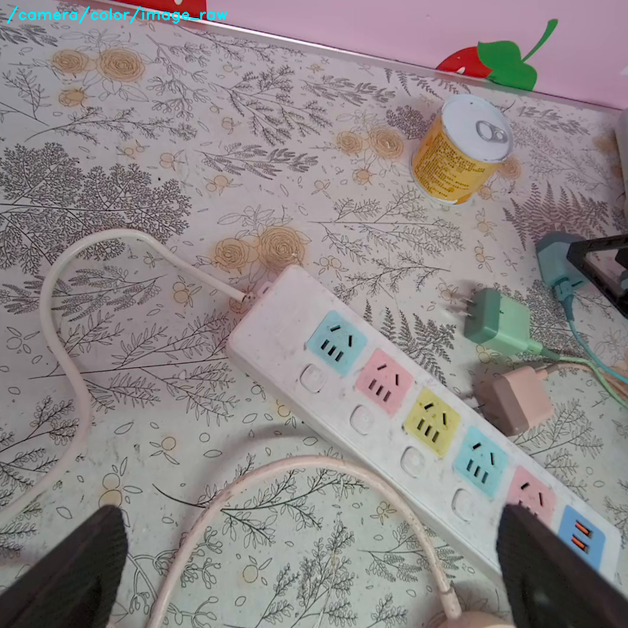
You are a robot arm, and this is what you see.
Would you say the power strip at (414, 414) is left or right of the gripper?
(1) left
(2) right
2

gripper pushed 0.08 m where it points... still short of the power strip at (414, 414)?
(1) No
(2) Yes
2

